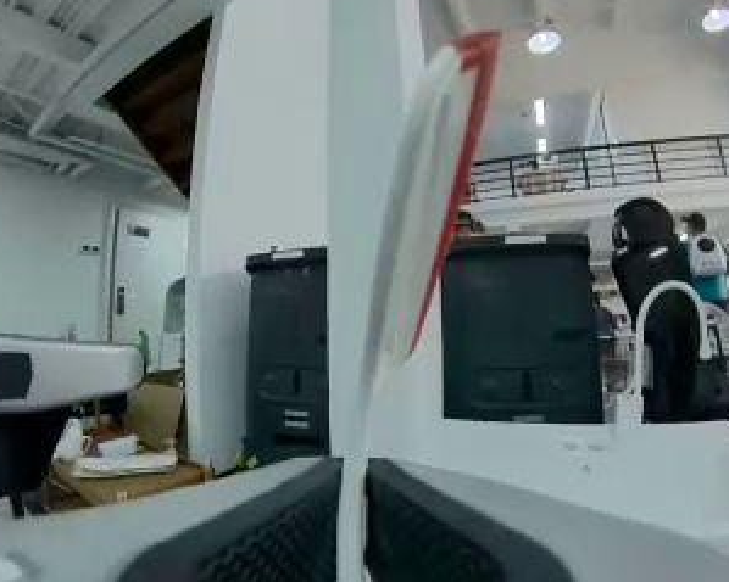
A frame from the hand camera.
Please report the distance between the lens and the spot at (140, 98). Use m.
2.23
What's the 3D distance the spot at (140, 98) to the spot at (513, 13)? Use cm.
568
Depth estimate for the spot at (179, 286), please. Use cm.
259
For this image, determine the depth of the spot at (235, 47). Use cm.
152
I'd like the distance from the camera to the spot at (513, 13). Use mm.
4786
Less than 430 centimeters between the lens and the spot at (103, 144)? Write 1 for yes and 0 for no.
1
